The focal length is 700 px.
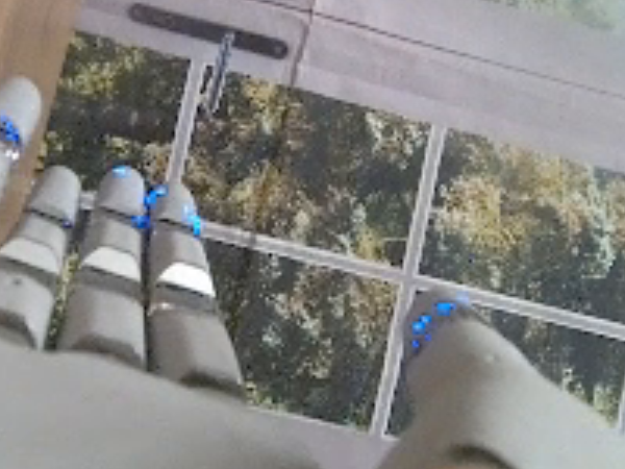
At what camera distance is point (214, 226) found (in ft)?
1.759

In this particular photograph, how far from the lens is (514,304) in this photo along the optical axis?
23.33 inches

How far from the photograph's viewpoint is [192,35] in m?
0.526

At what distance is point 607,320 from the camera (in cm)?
60.9

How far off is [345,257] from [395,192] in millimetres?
62

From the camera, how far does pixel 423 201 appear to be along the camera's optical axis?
22.53 inches

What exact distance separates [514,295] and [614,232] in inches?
3.75

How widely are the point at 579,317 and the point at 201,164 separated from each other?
326 millimetres

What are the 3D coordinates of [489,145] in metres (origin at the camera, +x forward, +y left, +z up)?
(0.581, -0.136, 0.067)

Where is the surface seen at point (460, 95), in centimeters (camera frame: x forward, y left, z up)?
(57.4, -11.4, 10.4)

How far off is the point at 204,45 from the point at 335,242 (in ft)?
0.575

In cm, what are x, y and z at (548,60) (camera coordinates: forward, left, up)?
(58.7, -18.5, 13.0)

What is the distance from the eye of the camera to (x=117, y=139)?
51.7 cm

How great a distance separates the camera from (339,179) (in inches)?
21.90

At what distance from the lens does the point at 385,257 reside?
0.568 meters

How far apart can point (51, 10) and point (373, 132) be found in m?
0.259

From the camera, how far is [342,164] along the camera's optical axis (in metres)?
0.556

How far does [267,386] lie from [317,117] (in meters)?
0.198
